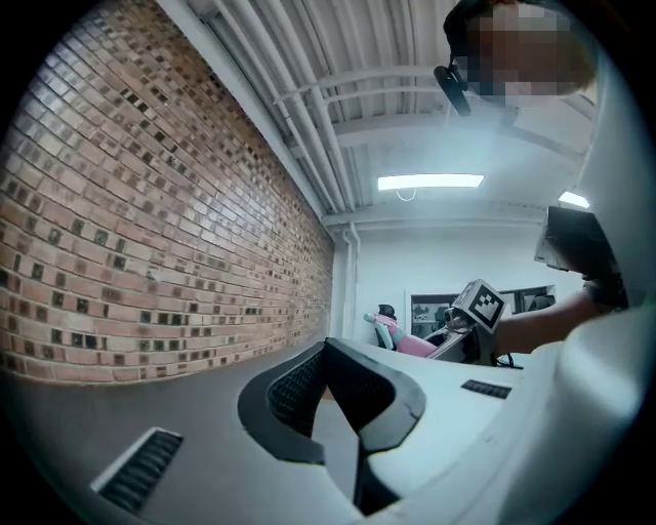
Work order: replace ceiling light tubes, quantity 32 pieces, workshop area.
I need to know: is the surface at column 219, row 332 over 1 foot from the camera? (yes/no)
yes
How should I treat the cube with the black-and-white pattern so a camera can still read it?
Keep its printed faces clean and uncovered.
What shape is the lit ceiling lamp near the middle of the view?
A long, thin rectangle.
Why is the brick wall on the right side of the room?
It's actually on the left.
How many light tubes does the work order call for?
The work order calls for 32 pieces.
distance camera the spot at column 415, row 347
0.7 feet
